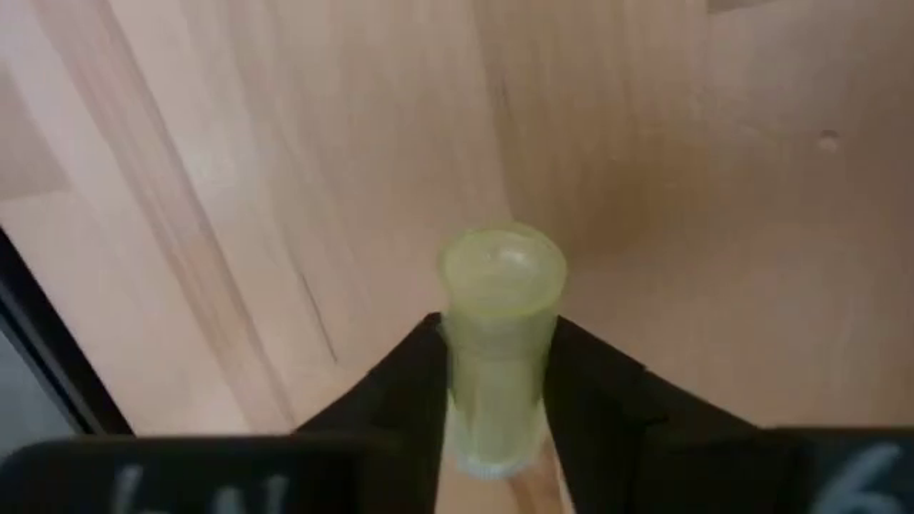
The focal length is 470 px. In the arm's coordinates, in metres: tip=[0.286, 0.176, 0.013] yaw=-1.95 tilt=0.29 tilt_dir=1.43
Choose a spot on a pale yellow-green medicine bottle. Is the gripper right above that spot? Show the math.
Pale yellow-green medicine bottle: pixel (503, 390)
Spot straight below the gripper: (500, 335)
Gap right in the image ~ 0.004 m
Gap up in the image ~ -0.004 m
Image right, in the arm's axes = (cos(yaw), sin(yaw)) = (cos(-1.95), sin(-1.95)) = (-0.370, -0.929)
Image up, in the arm's axes = (-sin(yaw), cos(yaw)) = (0.929, -0.370)
Move = gap right * image right + gap up * image up = 0.004 * (-0.370, -0.929) + (-0.004) * (0.929, -0.370) = (-0.005, -0.002) m
New position = tip + move = (0.286, 0.176) + (-0.005, -0.002) = (0.281, 0.174) m
Length of the move = sqrt((-0.005)**2 + (-0.002)**2) = 0.005 m
Lined up (within 0.02 m)? 0.005 < 0.02, so yes
